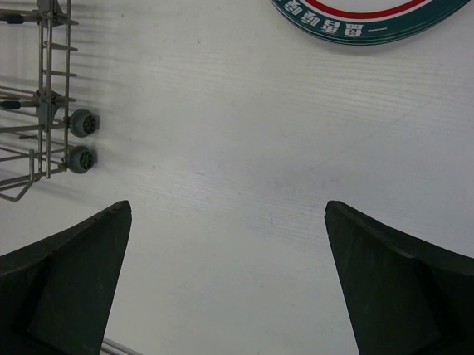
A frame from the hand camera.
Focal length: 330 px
Query: To grasp the small wheel near (83,124), what opening width is needed (cm)? Number only.
Result: 3.6
Query: distance from the small wheel near (83,124) to the top plate near (377,2) (cm)? Number only.
Result: 34.1
Query: The small wheel near (83,124) is how far from the camera (cm)? Number only.
Result: 39.5
Query: How far back from the lens is the top plate (cm)? Number only.
Result: 28.3
